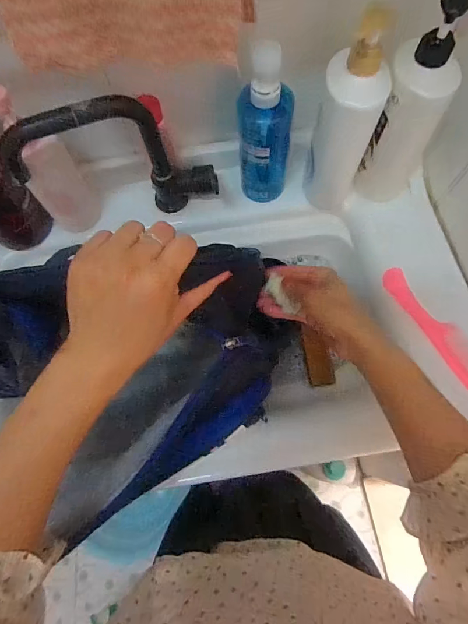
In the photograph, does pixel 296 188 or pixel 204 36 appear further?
pixel 296 188

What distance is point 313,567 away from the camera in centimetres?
37.8

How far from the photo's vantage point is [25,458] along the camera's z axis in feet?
0.796

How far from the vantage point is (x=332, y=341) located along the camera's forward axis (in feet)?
1.238

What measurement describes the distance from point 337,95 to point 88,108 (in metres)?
0.276

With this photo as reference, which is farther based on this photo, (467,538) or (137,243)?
(467,538)

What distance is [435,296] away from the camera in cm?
54.0

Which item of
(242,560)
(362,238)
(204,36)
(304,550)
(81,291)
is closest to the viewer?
(81,291)

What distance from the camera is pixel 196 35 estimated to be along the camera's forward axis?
12.57 inches

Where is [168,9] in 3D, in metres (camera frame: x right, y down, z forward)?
(-0.056, -0.258, 0.294)

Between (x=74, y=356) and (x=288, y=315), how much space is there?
9.39 inches

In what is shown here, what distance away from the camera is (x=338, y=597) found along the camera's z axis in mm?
321

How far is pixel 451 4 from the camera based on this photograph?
336 mm

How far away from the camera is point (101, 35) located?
0.305m

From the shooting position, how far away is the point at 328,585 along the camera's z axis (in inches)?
13.54

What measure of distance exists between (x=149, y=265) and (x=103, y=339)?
0.200ft

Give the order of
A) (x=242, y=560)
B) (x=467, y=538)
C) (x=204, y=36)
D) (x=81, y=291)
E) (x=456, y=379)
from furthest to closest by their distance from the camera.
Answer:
(x=456, y=379)
(x=242, y=560)
(x=204, y=36)
(x=467, y=538)
(x=81, y=291)

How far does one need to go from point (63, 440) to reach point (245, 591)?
179 mm

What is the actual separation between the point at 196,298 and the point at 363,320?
0.164 m

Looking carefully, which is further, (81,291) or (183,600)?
(183,600)

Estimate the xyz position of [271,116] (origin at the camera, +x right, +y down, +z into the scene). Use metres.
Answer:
(0.047, -0.248, 0.451)

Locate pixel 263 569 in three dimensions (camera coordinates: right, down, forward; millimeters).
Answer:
(26, 230, 364)

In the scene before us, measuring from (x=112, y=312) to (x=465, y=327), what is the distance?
0.485 m
